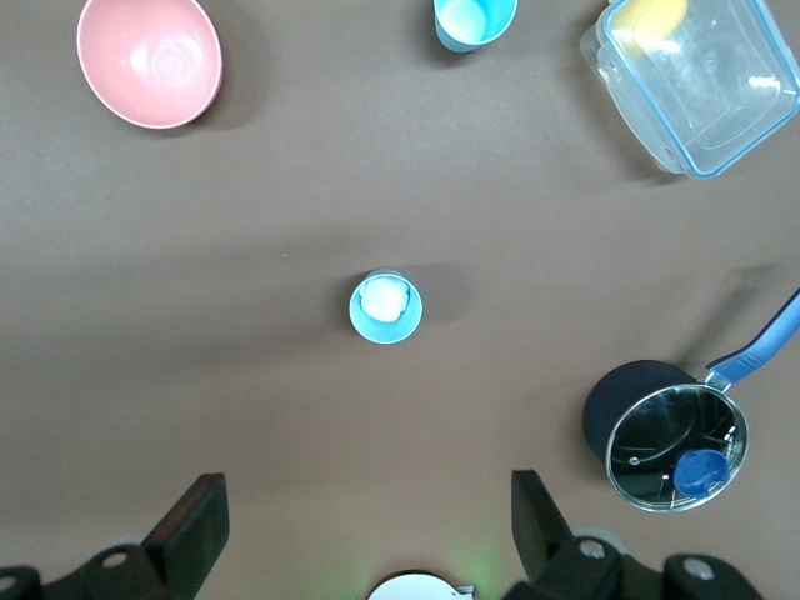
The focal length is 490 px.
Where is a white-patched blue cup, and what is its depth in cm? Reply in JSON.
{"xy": [384, 296], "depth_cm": 57.4}
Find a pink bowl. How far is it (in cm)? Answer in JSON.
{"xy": [148, 53], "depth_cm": 49.7}
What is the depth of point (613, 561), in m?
0.100
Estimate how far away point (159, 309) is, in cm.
58.1
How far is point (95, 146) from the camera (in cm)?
52.9
